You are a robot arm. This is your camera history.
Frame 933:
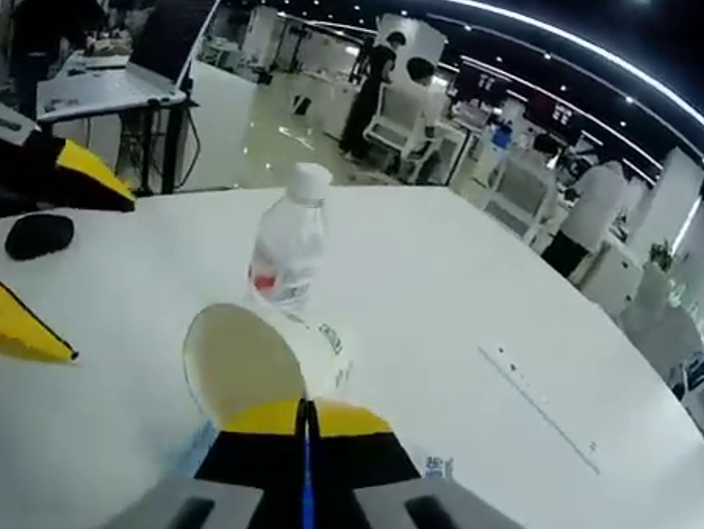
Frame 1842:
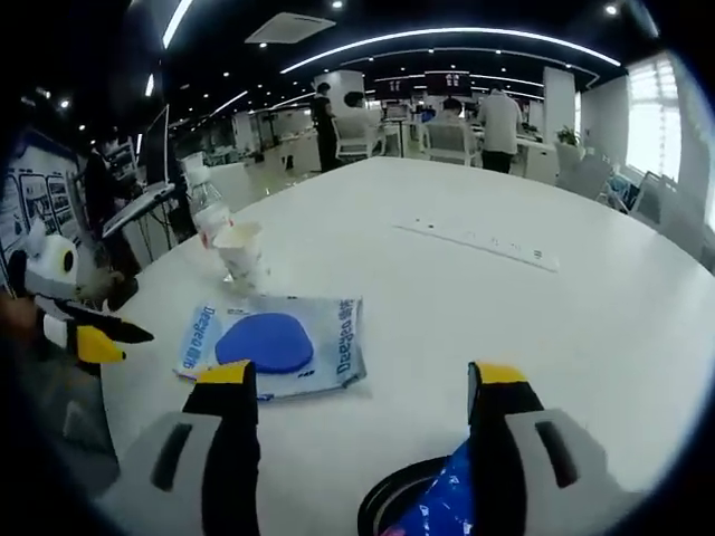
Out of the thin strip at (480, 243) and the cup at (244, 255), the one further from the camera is the thin strip.
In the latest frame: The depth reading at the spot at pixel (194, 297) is thirty centimetres.
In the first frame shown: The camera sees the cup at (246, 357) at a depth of thirteen centimetres.
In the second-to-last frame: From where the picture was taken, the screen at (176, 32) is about forty-four centimetres away.
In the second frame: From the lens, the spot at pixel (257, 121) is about five hundred one centimetres away.
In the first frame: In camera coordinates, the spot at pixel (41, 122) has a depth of twenty-eight centimetres.
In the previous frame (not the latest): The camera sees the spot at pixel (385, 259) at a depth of fifty-four centimetres.
